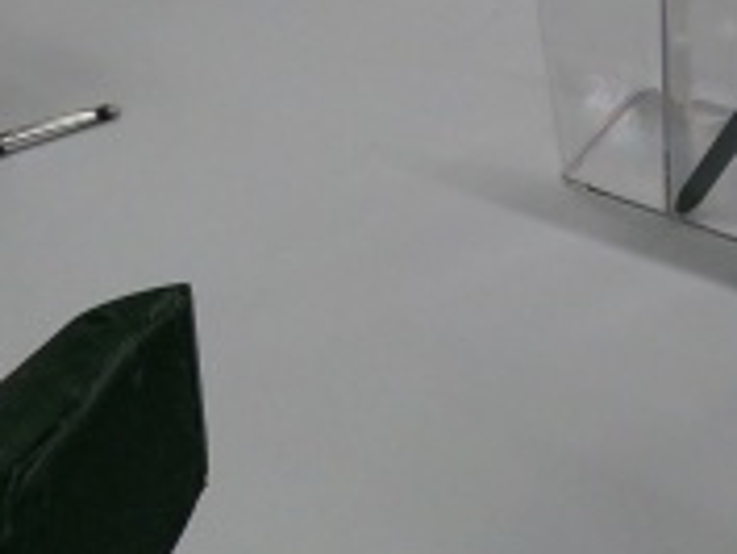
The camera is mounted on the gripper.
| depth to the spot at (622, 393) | 9.1 in |
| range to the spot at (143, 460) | 3.2 in |
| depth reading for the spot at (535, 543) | 8.3 in |
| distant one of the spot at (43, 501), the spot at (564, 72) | the spot at (564, 72) |
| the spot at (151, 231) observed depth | 13.1 in |
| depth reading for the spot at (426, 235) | 11.6 in |
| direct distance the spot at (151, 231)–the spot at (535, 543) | 7.3 in |
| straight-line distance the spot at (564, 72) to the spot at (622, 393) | 3.8 in |
